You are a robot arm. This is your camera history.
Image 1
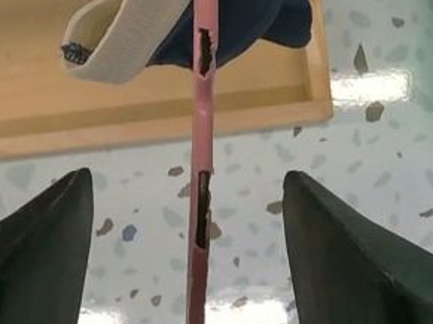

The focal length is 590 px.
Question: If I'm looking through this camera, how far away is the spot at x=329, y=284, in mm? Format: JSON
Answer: {"value_mm": 104}

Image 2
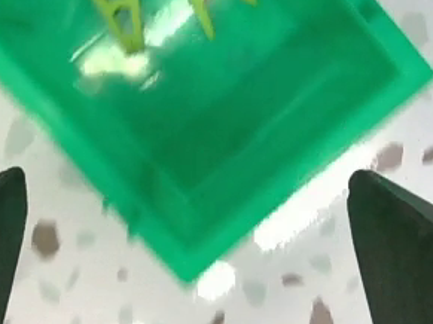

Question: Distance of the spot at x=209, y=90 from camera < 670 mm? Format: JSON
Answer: {"value": true}

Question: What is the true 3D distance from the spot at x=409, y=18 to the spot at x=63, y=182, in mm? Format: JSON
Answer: {"value_mm": 188}

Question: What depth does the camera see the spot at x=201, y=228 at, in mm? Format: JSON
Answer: {"value_mm": 223}

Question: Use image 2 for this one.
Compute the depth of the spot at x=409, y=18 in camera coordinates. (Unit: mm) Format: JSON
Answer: {"value_mm": 285}

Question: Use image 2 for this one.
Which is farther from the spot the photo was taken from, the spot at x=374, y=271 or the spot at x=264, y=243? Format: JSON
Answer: {"value": "spot at x=264, y=243"}

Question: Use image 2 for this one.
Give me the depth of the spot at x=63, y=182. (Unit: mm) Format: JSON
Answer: {"value_mm": 289}

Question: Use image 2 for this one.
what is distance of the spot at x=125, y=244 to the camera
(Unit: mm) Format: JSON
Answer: {"value_mm": 296}

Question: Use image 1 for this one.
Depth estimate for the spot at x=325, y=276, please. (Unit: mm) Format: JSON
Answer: {"value_mm": 107}

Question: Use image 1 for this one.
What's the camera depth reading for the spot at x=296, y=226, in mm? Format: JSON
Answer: {"value_mm": 134}

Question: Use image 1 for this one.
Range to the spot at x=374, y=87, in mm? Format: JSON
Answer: {"value_mm": 506}

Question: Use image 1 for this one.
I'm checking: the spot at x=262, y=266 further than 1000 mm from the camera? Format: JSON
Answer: {"value": false}

